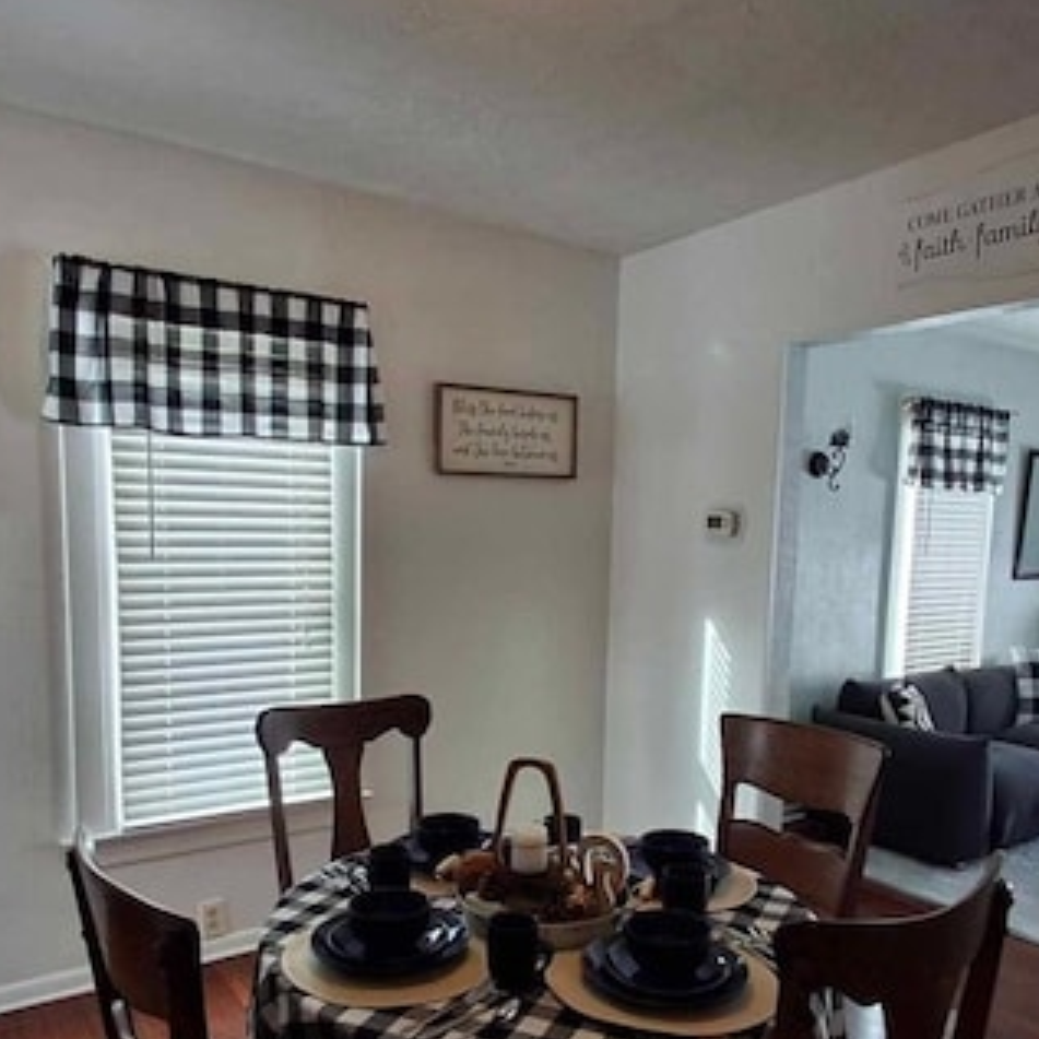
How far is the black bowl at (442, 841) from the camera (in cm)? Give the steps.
Edge pixels: (411, 850), (478, 819)
True span ≈ 14.8 cm
Span in pixels = √((478 − 411)² + (850 − 819)²) = 74 px
Focal length ≈ 970 px
Depth = focal length × true span / span in pixels = 970 × 14.8 / 74 = 194.0 cm
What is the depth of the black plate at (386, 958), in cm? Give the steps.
Edge pixels: (312, 948), (468, 943)
True span ≈ 24.0 cm
Span in pixels = √((468 − 312)² + (948 − 943)²) = 156 px
Depth = focal length × true span / span in pixels = 970 × 24.0 / 156 = 149.2 cm
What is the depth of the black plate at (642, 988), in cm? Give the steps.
Edge pixels: (586, 972), (746, 980)
True span ≈ 23.1 cm
Span in pixels = √((746 − 586)² + (980 − 972)²) = 160 px
Depth = focal length × true span / span in pixels = 970 × 23.1 / 160 = 140.0 cm
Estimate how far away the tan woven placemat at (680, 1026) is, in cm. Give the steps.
Edge pixels: (548, 993), (778, 998)
True span ≈ 32.2 cm
Span in pixels = √((778 − 548)² + (998 − 993)²) = 230 px
Depth = focal length × true span / span in pixels = 970 × 32.2 / 230 = 135.8 cm
